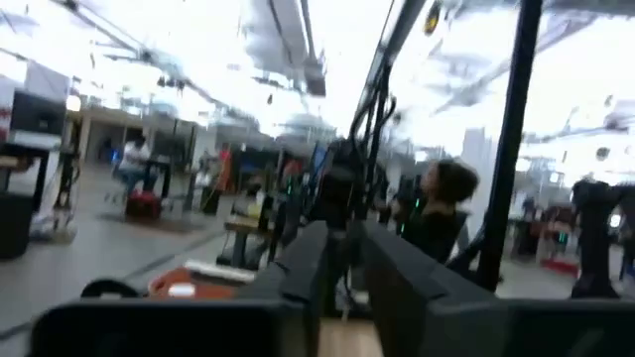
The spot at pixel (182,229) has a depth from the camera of 461 cm.
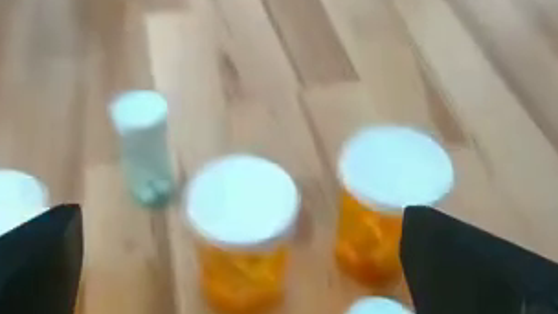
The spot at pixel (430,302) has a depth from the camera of 10 cm.
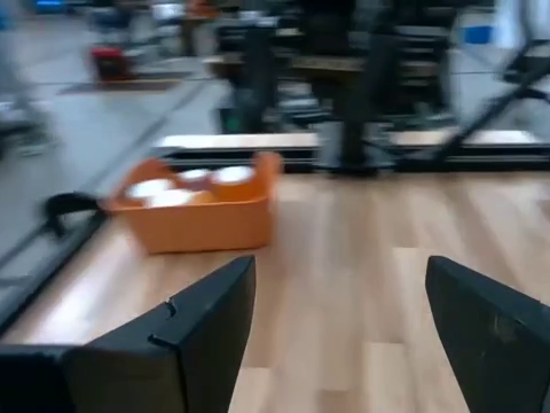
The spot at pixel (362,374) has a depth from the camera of 31 cm.
